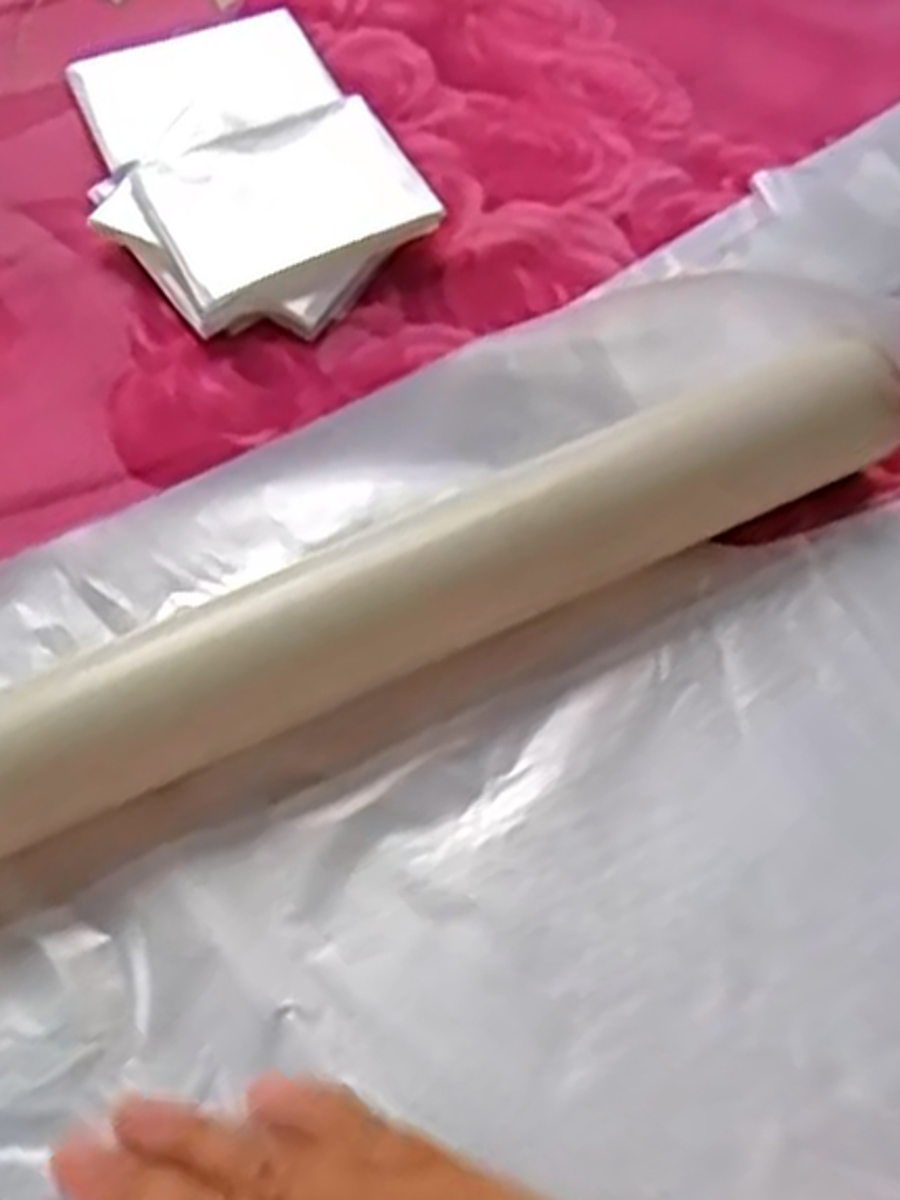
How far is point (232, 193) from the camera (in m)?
0.484
